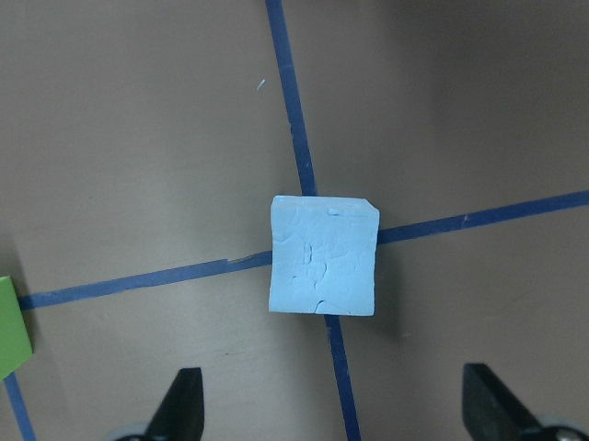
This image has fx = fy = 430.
How far away from the viewer does point 168,412 sit in cm? Roughly is fine. Don't use digits.
Answer:
twelve centimetres
How far away from the viewer does point 125,79 sit in cm? Roughly is fine. Don't use digits.
Answer:
twenty-seven centimetres
How far away from the viewer does point 292,55 sit in cm? Roughly is fine. Don't use digits.
Answer:
twenty-seven centimetres
How far away from the viewer does point 273,289 sit in cm? Roughly is fine. Don't use digits.
Answer:
twenty-three centimetres
How far away from the viewer does point 473,389 sit in cm? Roughly is fine. Don't use digits.
Answer:
fourteen centimetres
How far away from the viewer does point 519,148 sit in cm? Roughly is fine. Don't use digits.
Answer:
twenty-eight centimetres
What depth would a depth sensor at the camera report for point 86,96 in cm? Roughly is fine. Don't use digits.
Answer:
twenty-seven centimetres
Distance between point 519,148 and point 86,96 please
Report lengths in cm. Roughly is fine. Don't use digits.
Answer:
twenty-eight centimetres
